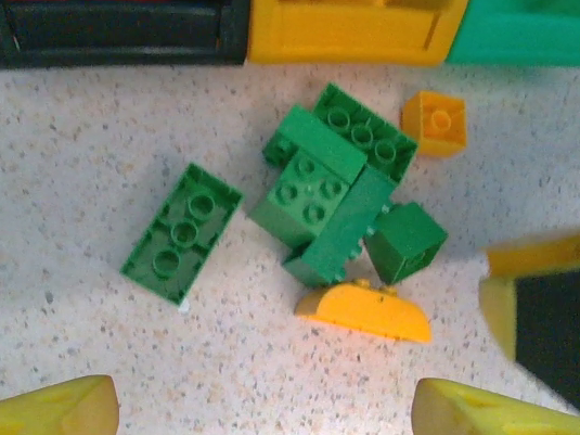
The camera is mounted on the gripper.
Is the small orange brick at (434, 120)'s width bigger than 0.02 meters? Yes.
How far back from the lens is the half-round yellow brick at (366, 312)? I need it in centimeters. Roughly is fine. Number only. 21
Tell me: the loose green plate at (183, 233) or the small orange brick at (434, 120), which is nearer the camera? loose green plate
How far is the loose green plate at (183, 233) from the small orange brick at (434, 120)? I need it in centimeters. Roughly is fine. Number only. 17
